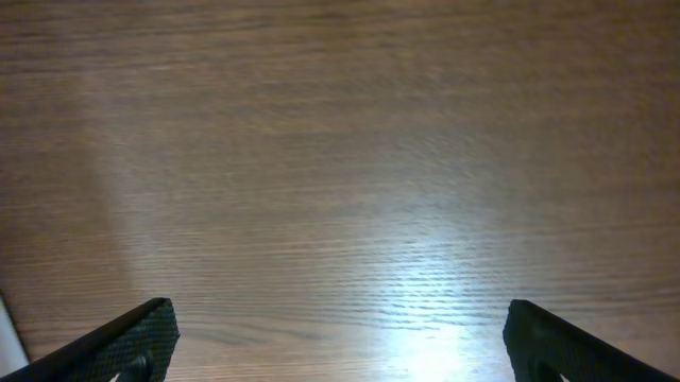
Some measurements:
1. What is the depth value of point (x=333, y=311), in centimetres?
Depth: 21.5 centimetres.
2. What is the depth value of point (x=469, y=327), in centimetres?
Depth: 22.2 centimetres.
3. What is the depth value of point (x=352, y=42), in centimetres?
Depth: 16.2 centimetres.
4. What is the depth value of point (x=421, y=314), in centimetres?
Depth: 21.7 centimetres.
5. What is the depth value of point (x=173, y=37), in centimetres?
Depth: 15.9 centimetres.
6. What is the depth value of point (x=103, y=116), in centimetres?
Depth: 17.1 centimetres.
